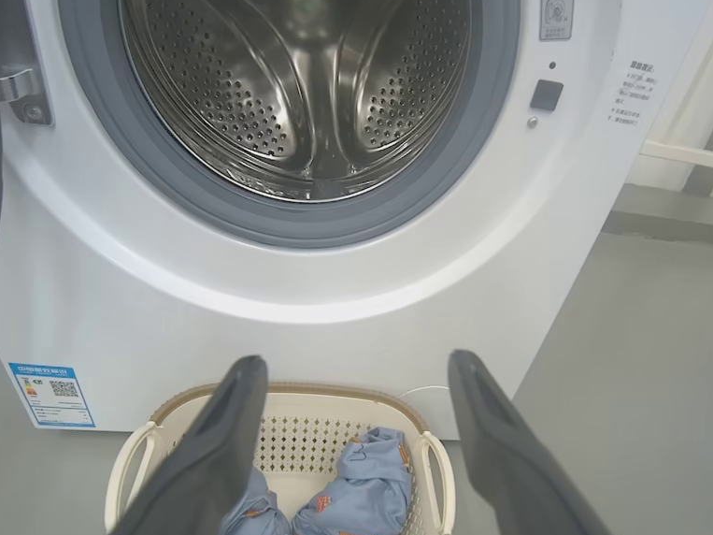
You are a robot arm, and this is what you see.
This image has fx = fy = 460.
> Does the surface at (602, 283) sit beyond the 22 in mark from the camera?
Yep.
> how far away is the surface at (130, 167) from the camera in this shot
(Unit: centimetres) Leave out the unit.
37.2
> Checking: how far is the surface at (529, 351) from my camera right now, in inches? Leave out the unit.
20.0
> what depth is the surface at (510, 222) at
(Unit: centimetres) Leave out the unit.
41.6
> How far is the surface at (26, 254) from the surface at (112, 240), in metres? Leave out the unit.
0.072
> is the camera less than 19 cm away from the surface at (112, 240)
Nope.
